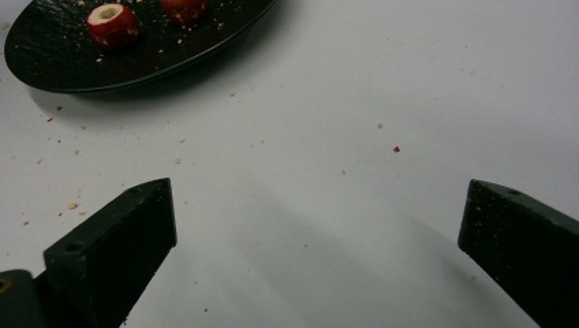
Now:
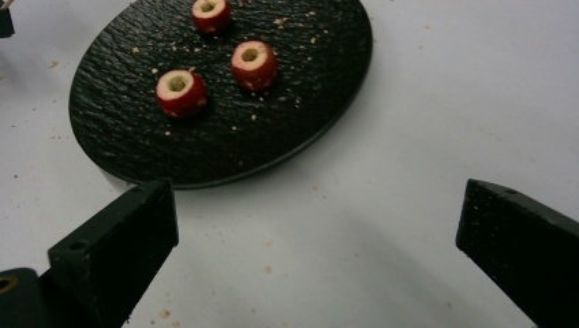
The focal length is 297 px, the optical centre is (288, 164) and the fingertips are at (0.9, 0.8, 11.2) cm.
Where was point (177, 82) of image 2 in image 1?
[110, 14]
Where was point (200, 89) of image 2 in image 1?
[129, 18]
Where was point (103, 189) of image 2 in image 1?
[34, 115]
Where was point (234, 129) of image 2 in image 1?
[161, 52]
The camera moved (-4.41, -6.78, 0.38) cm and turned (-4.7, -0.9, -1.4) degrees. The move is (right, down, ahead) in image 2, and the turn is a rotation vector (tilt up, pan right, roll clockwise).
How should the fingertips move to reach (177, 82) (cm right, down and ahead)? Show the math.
Match in image 1: (110, 14)
Lens distortion: small
With the camera's turn undone = (110, 14) rotated by (4.7, 0.9, 1.4) degrees = (112, -21)
Disparity in y = -21 - 82 = -103 px
Pixels from centre = -21 - 164 = -185 px
Depth = (focal length * move down - pixels from centre * move ahead) / disparity = (297 * (-6.78) - (-185) * 0.38) / (-103) = (-2013.66 - (-70.3)) / (-103) = -1943.36 / (-103) = 18.9 cm
Right of the camera = (x - centre x) * depth / focal length = (177 - 288) * 18.9 / 297 = -7.1 cm
Down from the camera = (y - centre y) * depth / focal length = (82 - 164) * 18.9 / 297 = -5.2 cm
From the fingertips = (right, down, depth) - fingertips = (-7.1, -5.2, 18.9) - (0.9, 0.8, 11.2) = (-8.0, -6.0, 7.7) cm
If I closed now, would that point be between the fingertips? no
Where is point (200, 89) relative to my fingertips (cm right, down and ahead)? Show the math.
Match in image 1: (129, 18)
Lens distortion: small
With the camera's turn undone = (129, 18) rotated by (4.7, 0.9, 1.4) degrees = (132, -16)
Disparity in y = -16 - 89 = -105 px
Pixels from centre = -16 - 164 = -180 px
Depth = (focal length * move down - pixels from centre * move ahead) / disparity = (297 * (-6.78) - (-180) * 0.38) / (-105) = (-2013.66 - (-68.4)) / (-105) = -1945.26 / (-105) = 18.5 cm
Right of the camera = (x - centre x) * depth / focal length = (200 - 288) * 18.5 / 297 = -5.5 cm
Down from the camera = (y - centre y) * depth / focal length = (89 - 164) * 18.5 / 297 = -4.7 cm
From the fingertips = (right, down, depth) - fingertips = (-5.5, -4.7, 18.5) - (0.9, 0.8, 11.2) = (-6.4, -5.5, 7.3) cm
If I closed now, would that point be between the fingertips? no
